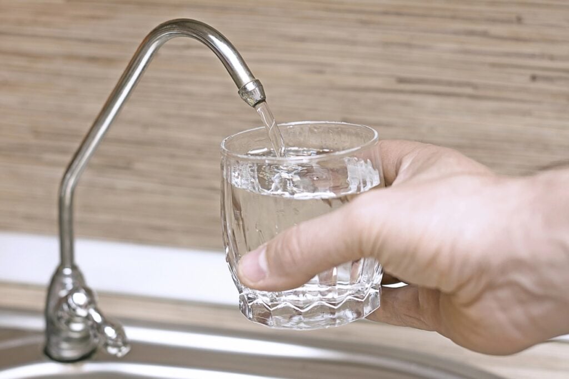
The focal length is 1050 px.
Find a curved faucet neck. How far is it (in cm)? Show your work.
Location: (123, 94)
Opposite edges: (58, 221), (215, 30)
Span in pixels = √((215 − 58)² + (221 − 30)²) = 247 px
Actual span ≈ 15.2 cm
Depth = focal length × actual span ÷ span in pixels = 1050 × 15.2 ÷ 247 = 64.6 cm
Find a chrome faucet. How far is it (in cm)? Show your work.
Location: (68, 280)
Opposite edges: (50, 357), (193, 21)
Span in pixels = √((193 − 50)² + (357 − 21)²) = 365 px
Actual span ≈ 24.5 cm
Depth = focal length × actual span ÷ span in pixels = 1050 × 24.5 ÷ 365 = 70.5 cm
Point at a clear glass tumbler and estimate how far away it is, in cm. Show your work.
Location: (294, 203)
Opposite edges: (291, 122), (308, 327)
Span in pixels = √((308 − 291)² + (327 − 122)²) = 206 px
Actual span ≈ 10.0 cm
Depth = focal length × actual span ÷ span in pixels = 1050 × 10.0 ÷ 206 = 51.0 cm
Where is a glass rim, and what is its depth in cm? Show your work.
Location: (299, 157)
Opposite edges: (221, 149), (378, 138)
Span in pixels = √((378 − 221)² + (149 − 138)²) = 157 px
Actual span ≈ 7.3 cm
Depth = focal length × actual span ÷ span in pixels = 1050 × 7.3 ÷ 157 = 48.8 cm
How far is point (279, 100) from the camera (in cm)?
76.3
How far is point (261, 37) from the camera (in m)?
0.751
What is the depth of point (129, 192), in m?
0.819
